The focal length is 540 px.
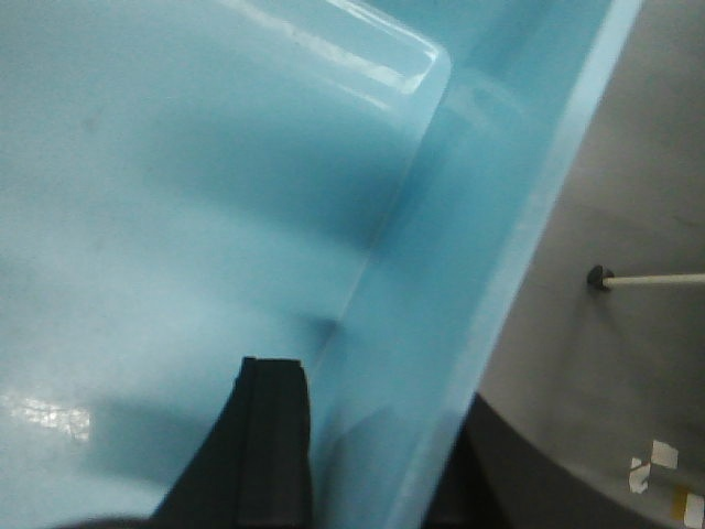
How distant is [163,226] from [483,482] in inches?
5.13

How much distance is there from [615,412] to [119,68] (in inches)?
46.60

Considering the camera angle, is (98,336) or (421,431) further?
(98,336)

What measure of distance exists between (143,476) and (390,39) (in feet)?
0.528

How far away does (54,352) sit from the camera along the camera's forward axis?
16.7 centimetres

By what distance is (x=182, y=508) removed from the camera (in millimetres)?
68

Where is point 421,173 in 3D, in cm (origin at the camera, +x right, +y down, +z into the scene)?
(2.1, -2.3, 16.9)

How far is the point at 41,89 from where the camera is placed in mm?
168

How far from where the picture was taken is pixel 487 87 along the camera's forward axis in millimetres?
139

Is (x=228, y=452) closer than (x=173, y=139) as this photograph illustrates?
Yes

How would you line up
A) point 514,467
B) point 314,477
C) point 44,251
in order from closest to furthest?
point 514,467, point 314,477, point 44,251

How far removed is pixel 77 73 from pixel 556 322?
1.057 m

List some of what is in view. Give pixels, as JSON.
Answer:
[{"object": "white rod", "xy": [651, 280]}]

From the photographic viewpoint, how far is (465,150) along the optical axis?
13.5 cm

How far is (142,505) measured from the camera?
171 mm

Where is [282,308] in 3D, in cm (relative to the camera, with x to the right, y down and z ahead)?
(-2.3, 2.0, 17.7)

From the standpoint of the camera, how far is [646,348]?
112.4cm

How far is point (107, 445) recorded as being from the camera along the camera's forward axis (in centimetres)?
16.8
